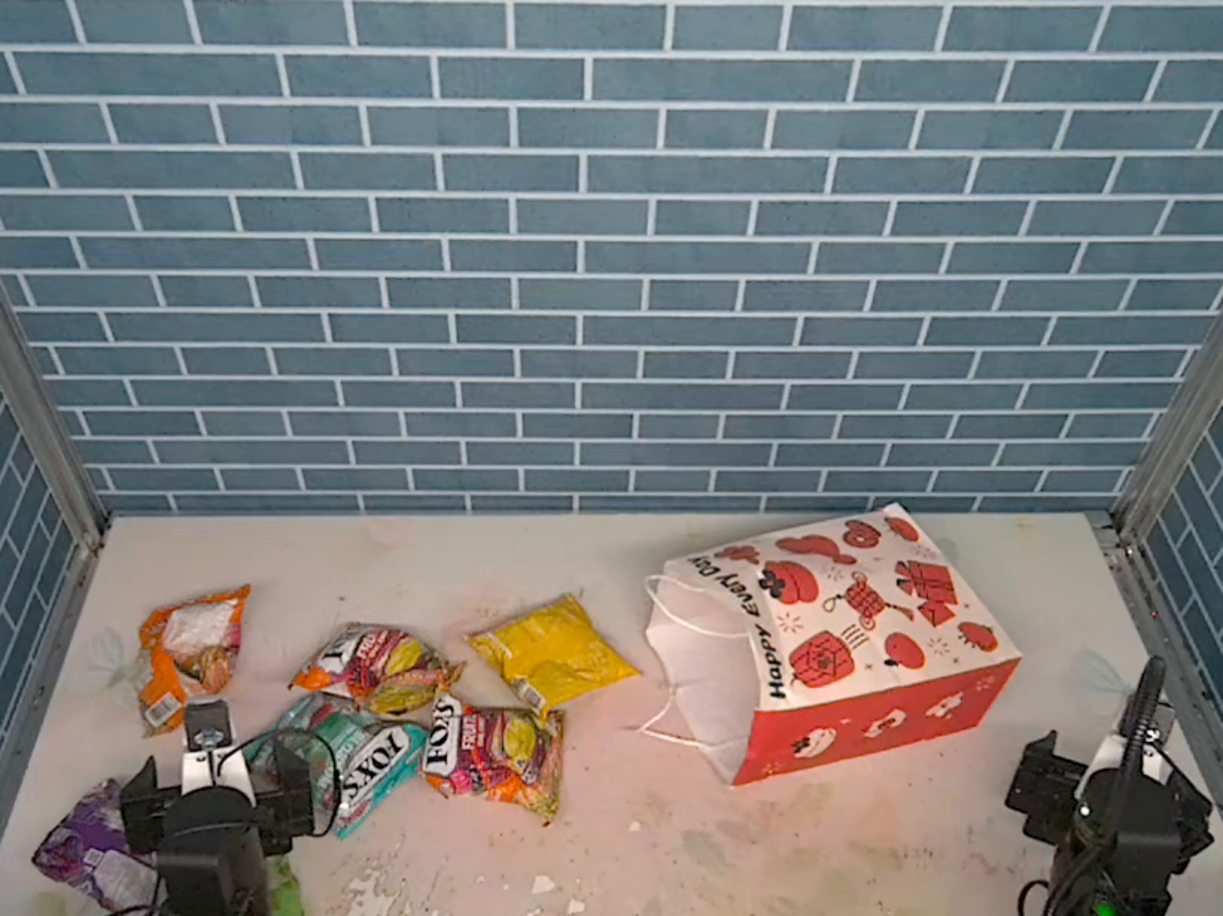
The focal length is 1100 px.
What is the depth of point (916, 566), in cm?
104.0
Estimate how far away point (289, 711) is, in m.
1.061
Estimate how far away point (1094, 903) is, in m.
0.724
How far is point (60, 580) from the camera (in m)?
1.255
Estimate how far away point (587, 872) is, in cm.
97.2
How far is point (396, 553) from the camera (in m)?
1.237
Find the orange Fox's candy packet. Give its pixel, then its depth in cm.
(386, 670), 105.8 cm
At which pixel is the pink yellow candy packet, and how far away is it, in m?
(513, 752), 0.970 m
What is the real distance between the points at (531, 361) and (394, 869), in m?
0.524
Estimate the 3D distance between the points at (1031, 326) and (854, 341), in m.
0.176
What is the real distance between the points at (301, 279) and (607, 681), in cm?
48.6
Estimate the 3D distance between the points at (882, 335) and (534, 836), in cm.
60.1
